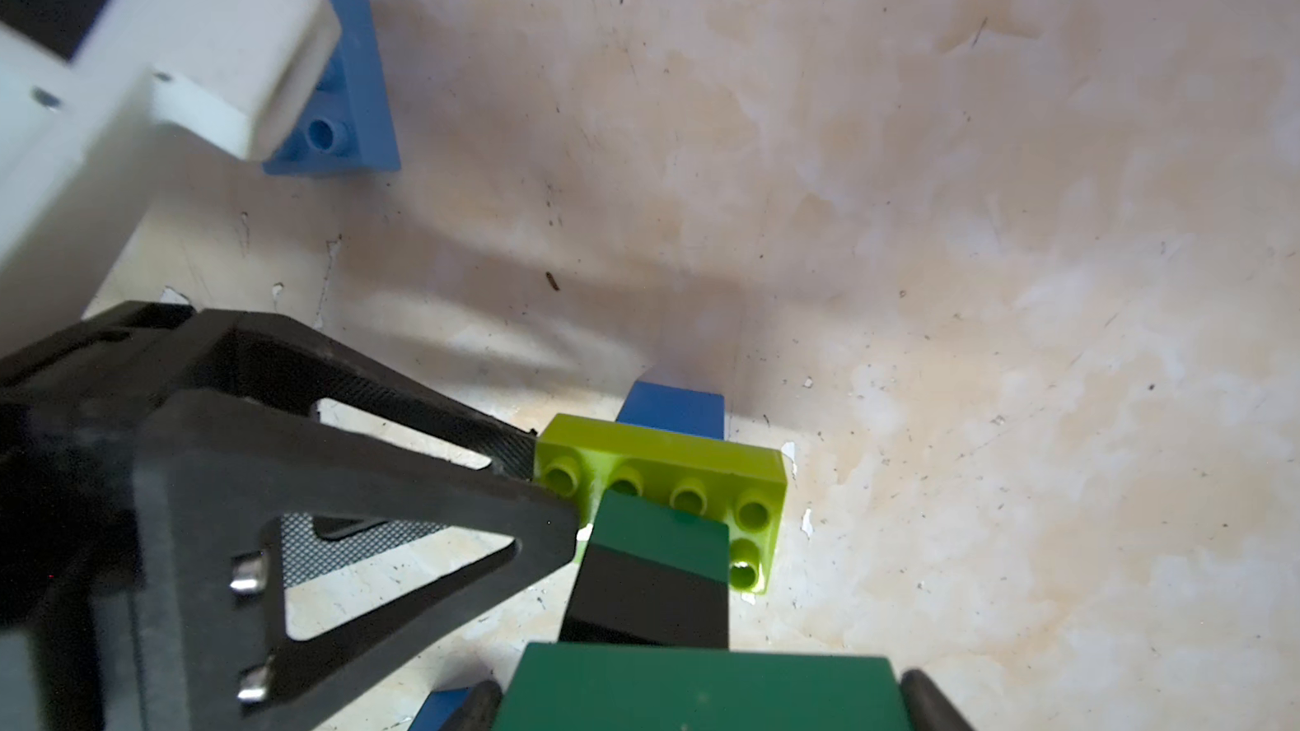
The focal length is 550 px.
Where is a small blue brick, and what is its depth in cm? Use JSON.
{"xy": [688, 412], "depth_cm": 17.8}
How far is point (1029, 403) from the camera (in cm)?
18.7
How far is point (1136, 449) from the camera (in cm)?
18.9
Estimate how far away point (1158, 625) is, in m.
0.207
